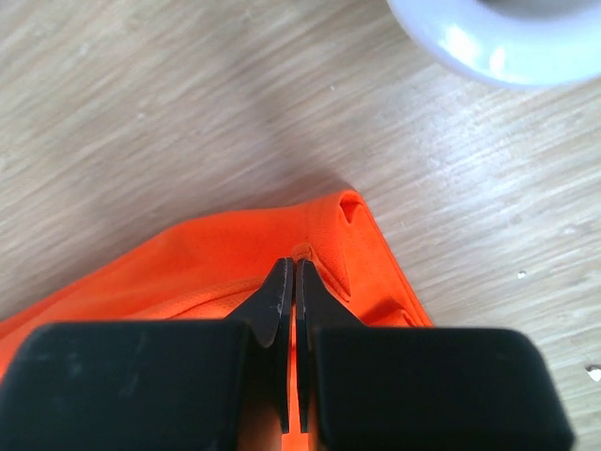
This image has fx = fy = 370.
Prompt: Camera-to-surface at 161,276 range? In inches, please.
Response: 8.3

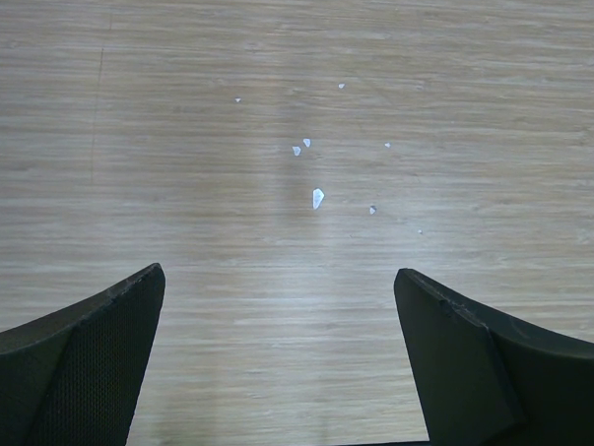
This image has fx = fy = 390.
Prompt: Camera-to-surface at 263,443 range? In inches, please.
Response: 13.2

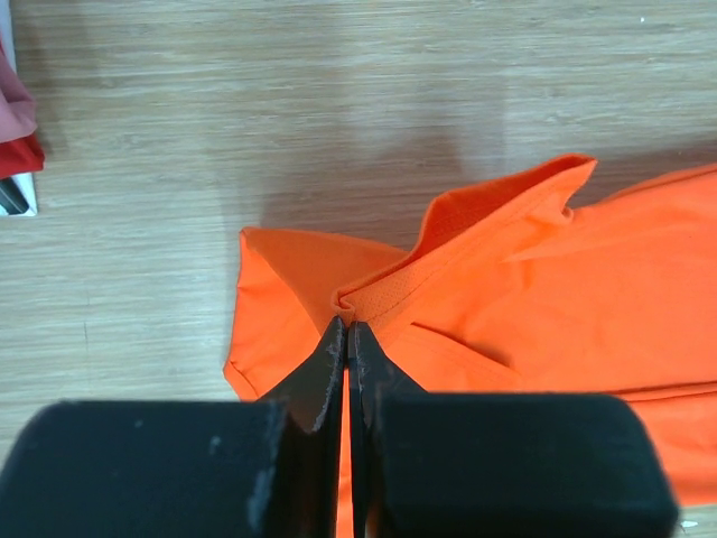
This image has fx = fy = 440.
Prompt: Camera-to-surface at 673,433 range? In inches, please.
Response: 14.1

